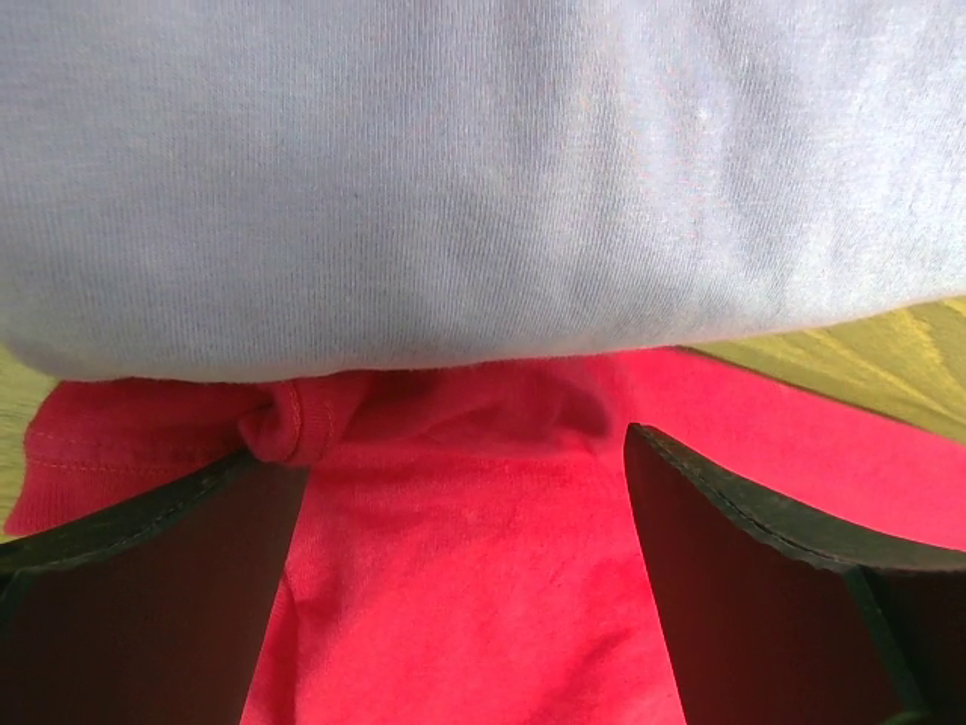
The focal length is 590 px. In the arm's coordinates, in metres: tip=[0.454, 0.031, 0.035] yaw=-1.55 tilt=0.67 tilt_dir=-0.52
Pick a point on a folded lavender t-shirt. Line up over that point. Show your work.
Folded lavender t-shirt: pixel (485, 182)
Where the gripper would land: (451, 420)
Gap right in the image ≈ -0.010 m (measured in the arm's xy plane; from this camera angle, the point appears right of the landing spot)
Gap up in the image ≈ 0.062 m
Image right, in the arm's axes = (cos(yaw), sin(yaw)) = (cos(-1.55), sin(-1.55)) = (0.021, -1.000)
Image up, in the arm's axes = (-sin(yaw), cos(yaw)) = (1.000, 0.021)
Move = gap right × image right + gap up × image up = -0.010 × (0.021, -1.000) + 0.062 × (1.000, 0.021) = (0.062, 0.011) m
New position = tip + move = (0.454, 0.031) + (0.062, 0.011) = (0.516, 0.042) m
Length of the move = √(0.062² + 0.011²) = 0.063 m
Lined up before the move (within 0.02 m)? 0.063 ≥ 0.02, so no
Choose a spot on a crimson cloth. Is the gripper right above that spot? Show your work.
Crimson cloth: pixel (468, 589)
Where the gripper would land: (451, 420)
Gap right in the image ≈ 0.007 m
Gap up in the image ≈ -0.063 m
Image right, in the arm's axes = (cos(yaw), sin(yaw)) = (cos(-1.55), sin(-1.55)) = (0.021, -1.000)
Image up, in the arm's axes = (-sin(yaw), cos(yaw)) = (1.000, 0.021)
Move = gap right × image right + gap up × image up = 0.007 × (0.021, -1.000) + (-0.063) × (1.000, 0.021) = (-0.063, -0.008) m
New position = tip + move = (0.454, 0.031) + (-0.063, -0.008) = (0.391, 0.023) m
Length of the move = √((-0.063)² + (-0.008)²) = 0.064 m
Lined up (within 0.02 m)? 0.064 ≥ 0.02, so no
